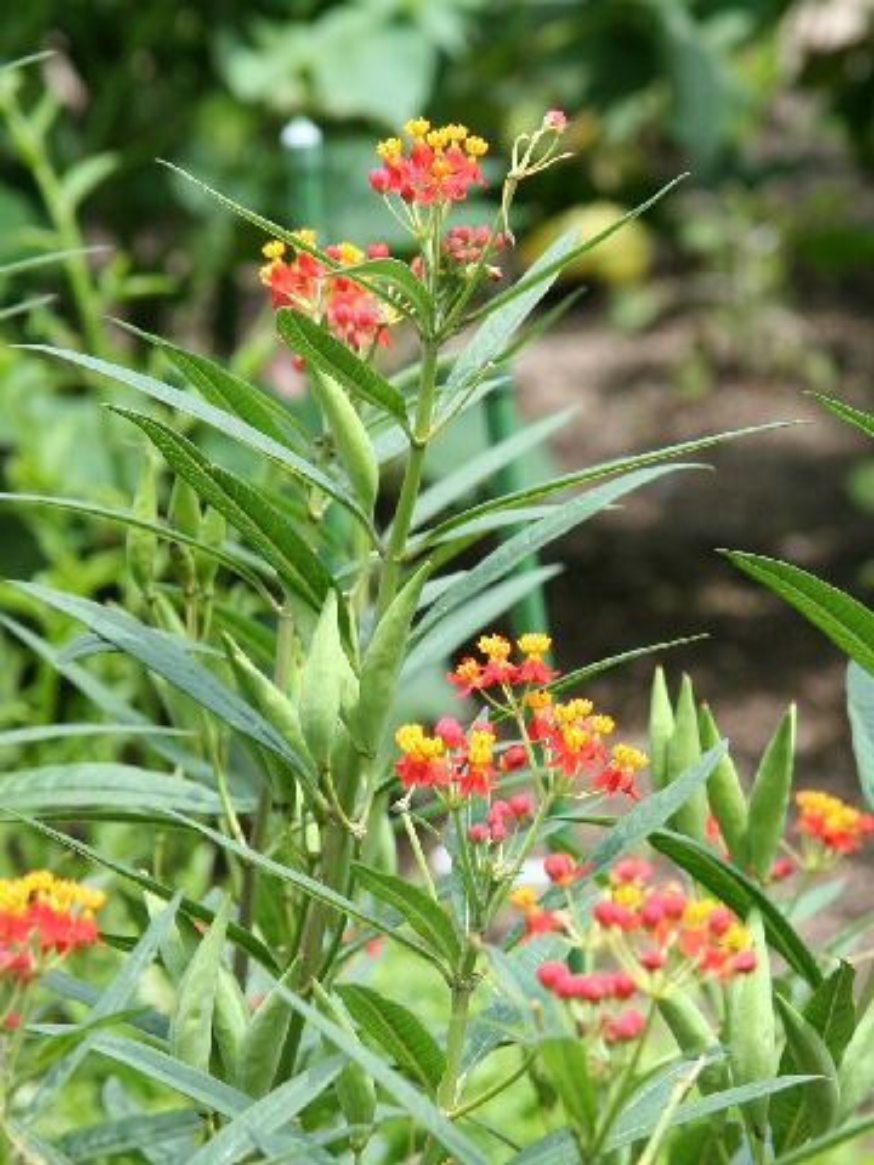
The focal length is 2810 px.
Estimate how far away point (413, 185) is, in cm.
88.2
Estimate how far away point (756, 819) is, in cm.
97.7
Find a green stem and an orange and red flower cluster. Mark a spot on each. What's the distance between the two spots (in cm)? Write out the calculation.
Green stem: at (409, 481), depth ≈ 89.4 cm
Orange and red flower cluster: at (542, 729), depth ≈ 87.9 cm
Difference in the image plane ≈ 8.9 cm
Depth difference = 89.4 − 87.9 = 1.5 cm
Distance = √(difference in the image plane² + depth difference²) = √(8.9² + 1.5²) = 9.0 cm
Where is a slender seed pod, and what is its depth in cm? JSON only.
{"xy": [753, 1025], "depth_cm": 86.5}
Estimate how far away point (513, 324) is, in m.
0.935
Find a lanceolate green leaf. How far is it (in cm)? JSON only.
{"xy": [596, 474], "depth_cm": 86.6}
